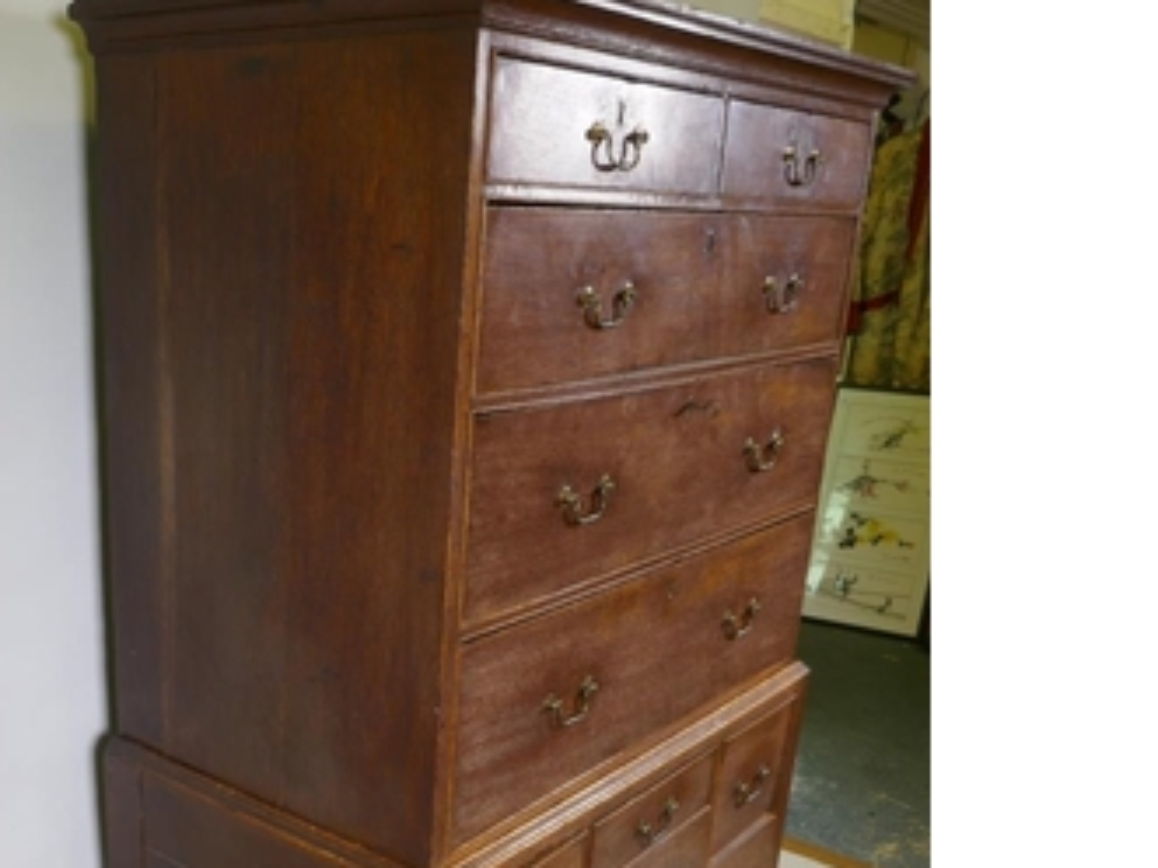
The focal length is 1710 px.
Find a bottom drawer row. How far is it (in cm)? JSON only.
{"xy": [613, 845], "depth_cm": 230.8}
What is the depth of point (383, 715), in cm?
198.7
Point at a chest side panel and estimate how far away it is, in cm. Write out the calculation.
Pixel: (299, 414)
Endpoints: (299, 813), (306, 36)
Size in the image = √((306 - 299)² + (813 - 36)²) = 777 px
Real size ≈ 89.5 cm
Depth = focal length × real size / size in the image = 1710 × 89.5 / 777 = 197.0 cm
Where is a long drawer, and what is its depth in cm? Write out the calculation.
Pixel: (652, 292)
Endpoints: (484, 309), (848, 267)
Size in the image = √((848 - 484)² + (309 - 267)²) = 366 px
Real size ≈ 43.6 cm
Depth = focal length × real size / size in the image = 1710 × 43.6 / 366 = 203.7 cm
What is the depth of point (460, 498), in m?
1.866
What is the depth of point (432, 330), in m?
1.822
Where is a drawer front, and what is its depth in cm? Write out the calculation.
Pixel: (638, 477)
Endpoints: (470, 540), (834, 400)
Size in the image = √((834 - 470)² + (540 - 400)²) = 390 px
Real size ≈ 48.4 cm
Depth = focal length × real size / size in the image = 1710 × 48.4 / 390 = 212.2 cm
